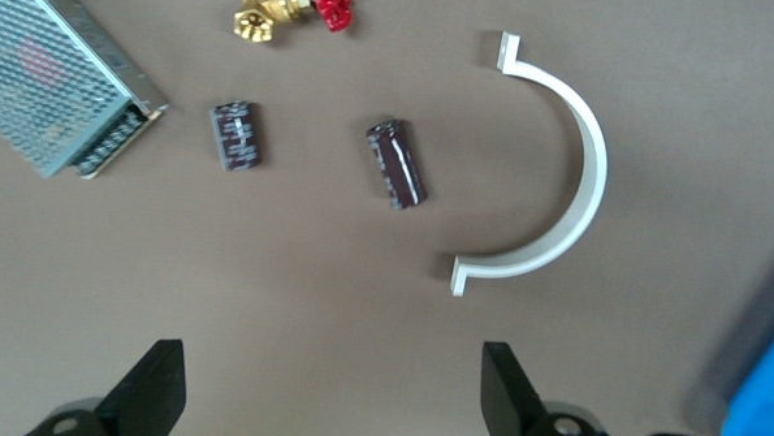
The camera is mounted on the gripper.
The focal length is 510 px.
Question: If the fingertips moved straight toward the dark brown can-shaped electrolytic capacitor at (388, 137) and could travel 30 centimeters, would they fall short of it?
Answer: No

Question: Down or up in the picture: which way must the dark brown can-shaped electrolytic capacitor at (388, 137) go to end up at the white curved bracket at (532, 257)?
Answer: Down

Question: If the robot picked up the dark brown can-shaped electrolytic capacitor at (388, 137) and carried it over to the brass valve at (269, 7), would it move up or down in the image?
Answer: Up

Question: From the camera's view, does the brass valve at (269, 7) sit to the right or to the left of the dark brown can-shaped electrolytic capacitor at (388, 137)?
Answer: Left

